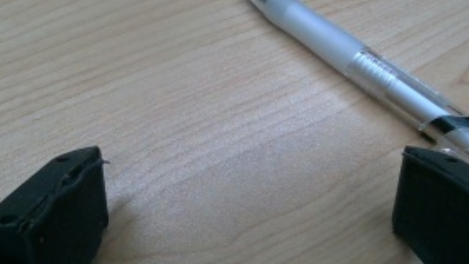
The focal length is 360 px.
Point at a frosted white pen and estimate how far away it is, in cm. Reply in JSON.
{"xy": [464, 139], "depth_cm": 10.6}
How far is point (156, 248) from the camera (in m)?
0.10
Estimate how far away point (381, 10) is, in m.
0.14
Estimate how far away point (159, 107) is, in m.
0.12
